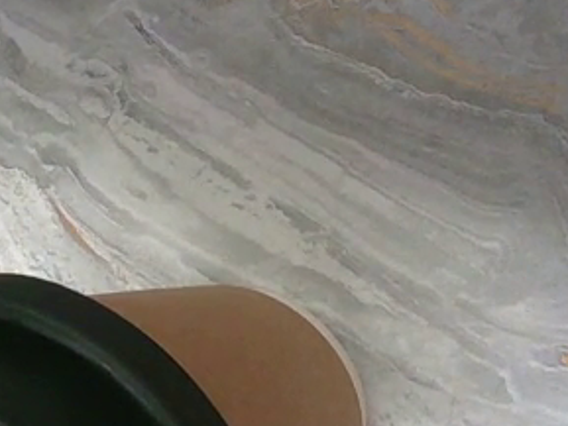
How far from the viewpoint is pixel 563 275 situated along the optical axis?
0.165 metres

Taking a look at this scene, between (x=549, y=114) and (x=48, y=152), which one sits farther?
(x=48, y=152)

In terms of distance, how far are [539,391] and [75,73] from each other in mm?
139

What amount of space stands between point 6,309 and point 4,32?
5.40 inches

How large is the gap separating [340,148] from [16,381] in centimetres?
10.5

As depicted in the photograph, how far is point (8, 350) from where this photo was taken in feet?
0.325

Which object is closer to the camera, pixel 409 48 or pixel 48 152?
pixel 409 48

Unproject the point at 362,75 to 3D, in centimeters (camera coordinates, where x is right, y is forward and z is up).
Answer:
(1.7, 17.8, 3.0)

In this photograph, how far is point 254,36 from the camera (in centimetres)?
18.6

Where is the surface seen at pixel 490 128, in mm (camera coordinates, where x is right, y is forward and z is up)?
(42, 168, 17)

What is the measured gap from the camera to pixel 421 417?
0.580ft

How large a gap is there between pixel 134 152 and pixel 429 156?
7.5 cm

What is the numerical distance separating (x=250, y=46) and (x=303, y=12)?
0.015 meters

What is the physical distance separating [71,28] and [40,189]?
4.5cm

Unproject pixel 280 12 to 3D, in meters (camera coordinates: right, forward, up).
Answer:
(-0.001, 0.184, 0.046)

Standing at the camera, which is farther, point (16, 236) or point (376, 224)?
point (16, 236)

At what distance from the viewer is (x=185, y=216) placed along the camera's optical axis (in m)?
0.196

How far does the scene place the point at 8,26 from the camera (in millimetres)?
213

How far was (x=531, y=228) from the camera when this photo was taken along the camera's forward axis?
0.166 metres

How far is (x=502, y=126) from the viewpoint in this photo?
0.550ft

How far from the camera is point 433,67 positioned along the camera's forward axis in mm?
171
